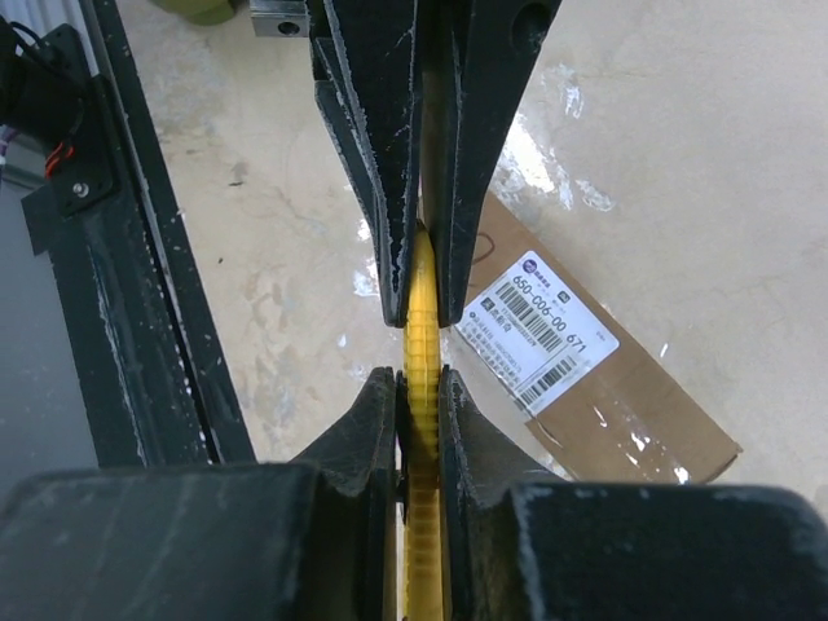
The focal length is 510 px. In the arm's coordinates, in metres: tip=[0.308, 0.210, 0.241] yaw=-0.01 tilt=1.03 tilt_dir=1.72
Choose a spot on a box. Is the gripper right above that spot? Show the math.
Box: pixel (597, 400)
Spot straight below the gripper: (492, 382)
Error right in the image ≈ 0.059 m
Error up in the image ≈ -0.011 m
Image right, in the arm's axes = (cos(yaw), sin(yaw)) = (cos(-0.01), sin(-0.01)) = (1.000, -0.010)
Image up, in the arm's axes = (-sin(yaw), cos(yaw)) = (0.010, 1.000)
Move = error right × image right + error up × image up = 0.059 × (1.000, -0.010) + (-0.011) × (0.010, 1.000) = (0.059, -0.012) m
New position = tip + move = (0.308, 0.210) + (0.059, -0.012) = (0.367, 0.198) m
Length of the move = √(0.059² + (-0.012)²) = 0.060 m
Lined up (within 0.02 m)? 0.060 ≥ 0.02, so no
